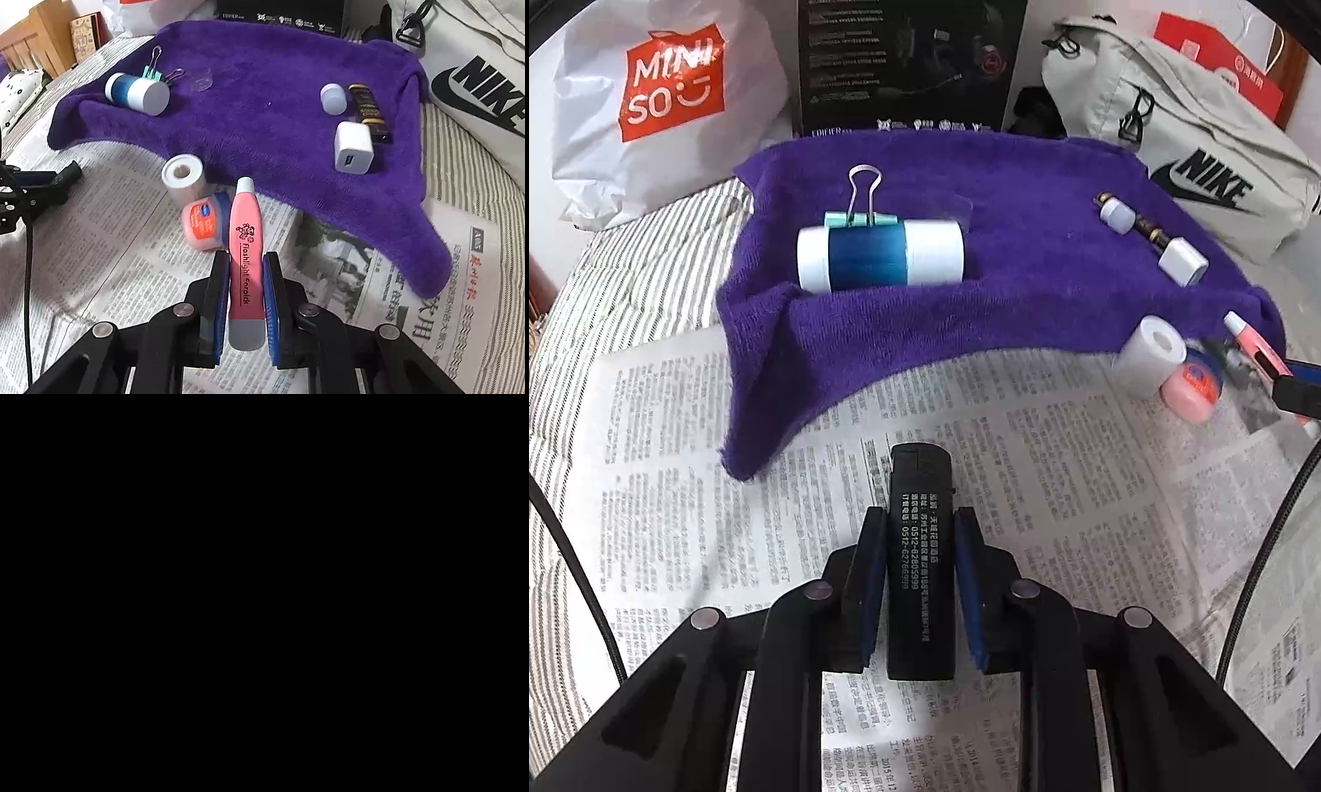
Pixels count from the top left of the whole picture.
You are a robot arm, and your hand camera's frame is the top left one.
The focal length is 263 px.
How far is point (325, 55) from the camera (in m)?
0.269
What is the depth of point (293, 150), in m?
0.208
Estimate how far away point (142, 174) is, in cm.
21.4
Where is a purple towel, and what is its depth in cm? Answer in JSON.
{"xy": [267, 107], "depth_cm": 24.0}
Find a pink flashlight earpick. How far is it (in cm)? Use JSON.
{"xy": [245, 257], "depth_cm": 11.8}
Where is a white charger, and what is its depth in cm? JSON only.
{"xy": [354, 147], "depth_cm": 17.1}
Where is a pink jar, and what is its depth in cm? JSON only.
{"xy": [203, 223], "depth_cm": 16.1}
